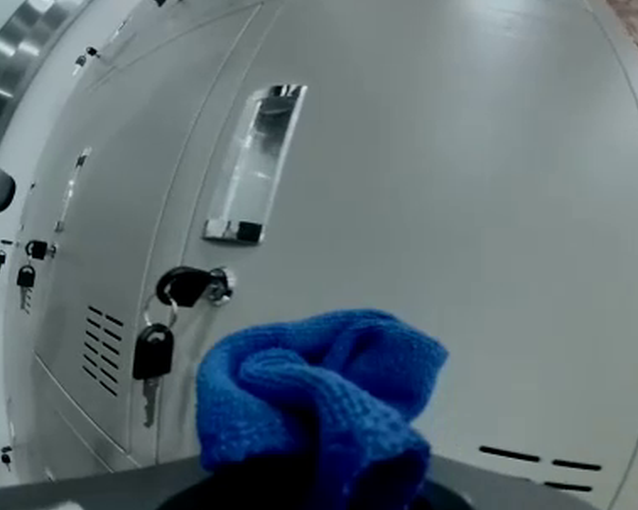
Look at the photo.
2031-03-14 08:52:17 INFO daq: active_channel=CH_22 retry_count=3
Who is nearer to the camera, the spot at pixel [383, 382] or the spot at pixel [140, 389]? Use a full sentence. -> Of the spot at pixel [140, 389] and the spot at pixel [383, 382], the one nearer the lens is the spot at pixel [383, 382].
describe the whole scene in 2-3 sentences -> A crumpled blue cloth sits at the bottom of the frame, close to the camera, in front of a large grey metal door. The door has a shiny label holder, vent slots and a lock with black-headed keys hanging from it. More similar doors with keys curve away to the left because of the wide-angle lens.
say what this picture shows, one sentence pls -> A wrist or gripper camera view of a bunched-up blue cloth in front of grey metal locker doors with keys hanging from their locks.
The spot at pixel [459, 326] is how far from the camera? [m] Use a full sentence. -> The depth of the spot at pixel [459, 326] is 0.090 metres.
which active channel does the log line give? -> It's CH_22
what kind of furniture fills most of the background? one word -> Lockers
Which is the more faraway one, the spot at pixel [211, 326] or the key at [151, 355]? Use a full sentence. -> Of the spot at pixel [211, 326] and the key at [151, 355], the one farther from the camera is the spot at pixel [211, 326].
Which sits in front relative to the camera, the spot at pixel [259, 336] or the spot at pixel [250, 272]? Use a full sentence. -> In the depth comparison of the spot at pixel [259, 336] and the spot at pixel [250, 272], the closer one is the spot at pixel [259, 336].
